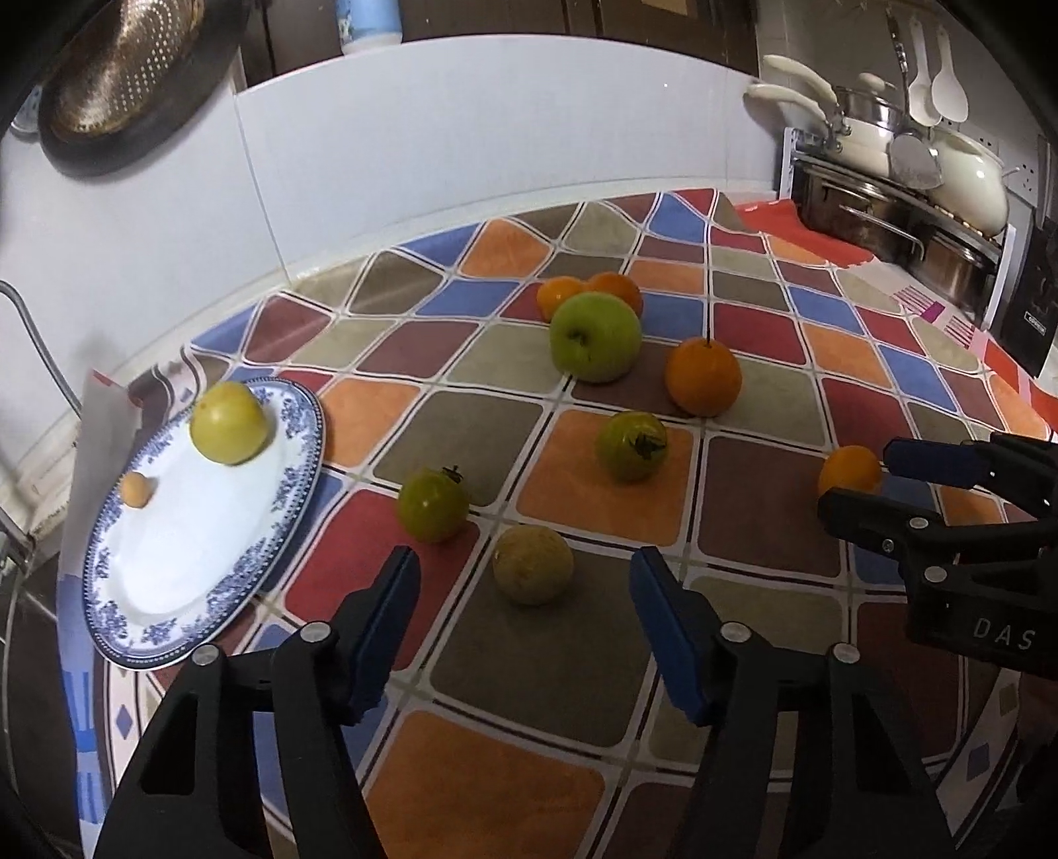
For the green apple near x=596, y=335, the stationary target, which direction must the blue-rimmed white plate near x=207, y=571 be moved horizontally in the image?
a. right
b. left
a.
Direction in the image for moving the blue-rimmed white plate near x=207, y=571 to the green apple? Select up or down.
a. down
b. up
b.
In the picture, would the green apple be moved right or left to get to the yellow-green fruit near x=229, y=421?
a. right
b. left
b.
To be placed on the blue-rimmed white plate near x=207, y=571, does the yellow-green fruit near x=229, y=421 have to go down or up in the frame?
a. down
b. up
a.
Is the green apple slimmer than 110 millimeters?
a. No
b. Yes
b.
